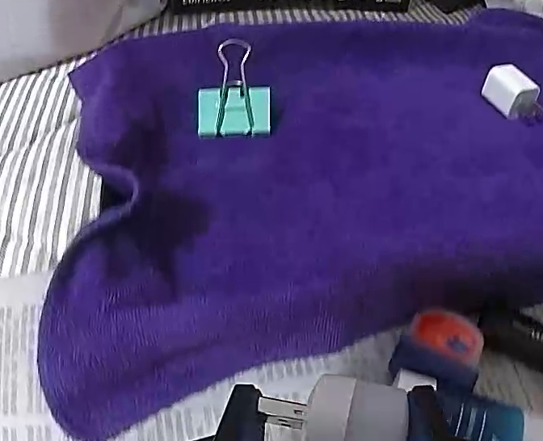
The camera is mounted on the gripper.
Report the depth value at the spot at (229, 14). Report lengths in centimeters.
Approx. 40.0 cm
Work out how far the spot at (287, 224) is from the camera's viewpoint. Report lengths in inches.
Approx. 9.5 in
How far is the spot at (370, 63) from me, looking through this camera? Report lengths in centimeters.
Approx. 32.9 cm
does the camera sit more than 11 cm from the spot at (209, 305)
Yes
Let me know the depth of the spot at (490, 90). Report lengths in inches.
Approx. 12.3 in
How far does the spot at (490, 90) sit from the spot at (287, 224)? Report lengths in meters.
Approx. 0.185 m
